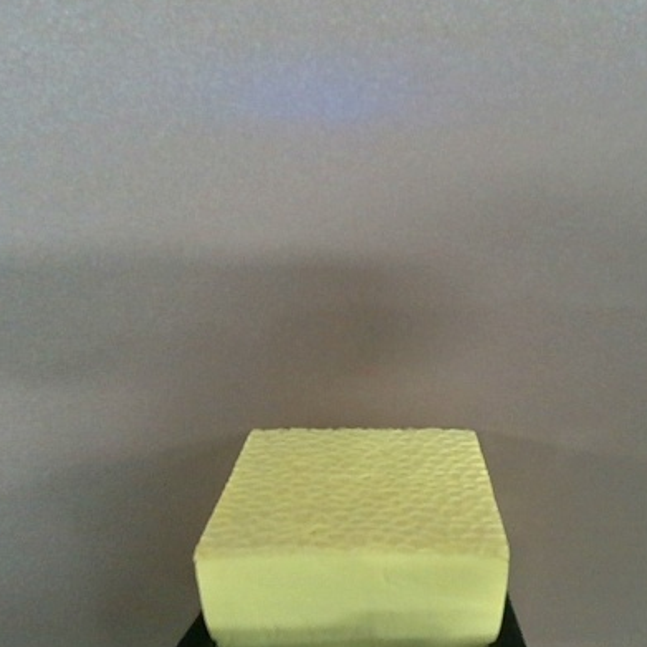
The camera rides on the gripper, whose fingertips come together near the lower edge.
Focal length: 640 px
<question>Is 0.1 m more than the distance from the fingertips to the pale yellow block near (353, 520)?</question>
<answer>yes</answer>
